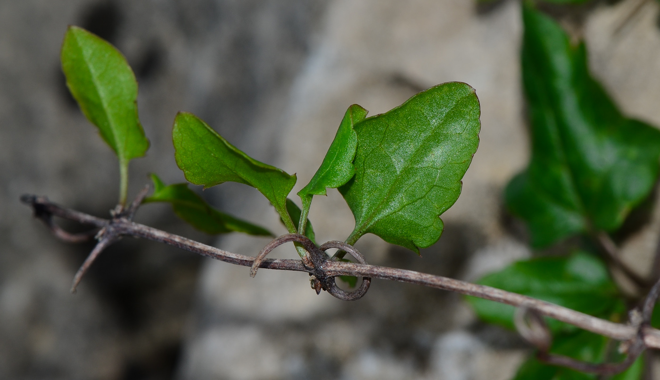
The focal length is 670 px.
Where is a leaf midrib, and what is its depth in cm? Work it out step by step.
Position in the image: (404, 168)
Endpoints: (358, 235), (471, 92)
Size in pixels = √((471 − 358)² + (235 − 92)²) = 182 px
Actual size ≈ 3.0 cm
Distance = focal length × actual size / size in pixels = 670 × 3.0 / 182 = 11.0 cm
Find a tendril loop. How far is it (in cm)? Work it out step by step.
Position in the image: (317, 264)
Endpoints: (266, 245), (369, 285)
Size in pixels = √((369 − 266)² + (285 − 245)²) = 110 px
Actual size ≈ 1.7 cm
Distance = focal length × actual size / size in pixels = 670 × 1.7 / 110 = 10.4 cm
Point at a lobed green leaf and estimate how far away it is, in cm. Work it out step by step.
Position in the image: (413, 165)
Endpoints: (351, 243), (459, 83)
Size in pixels = √((459 − 351)² + (243 − 83)²) = 193 px
Actual size ≈ 3.0 cm
Distance = focal length × actual size / size in pixels = 670 × 3.0 / 193 = 10.4 cm
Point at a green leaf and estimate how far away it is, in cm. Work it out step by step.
Position in the image: (105, 94)
Endpoints: (76, 26), (125, 201)
Size in pixels = √((125 − 76)² + (201 − 26)²) = 182 px
Actual size ≈ 3.4 cm
Distance = focal length × actual size / size in pixels = 670 × 3.4 / 182 = 12.5 cm
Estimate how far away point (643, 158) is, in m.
0.170
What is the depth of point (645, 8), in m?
0.180
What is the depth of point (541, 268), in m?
0.177
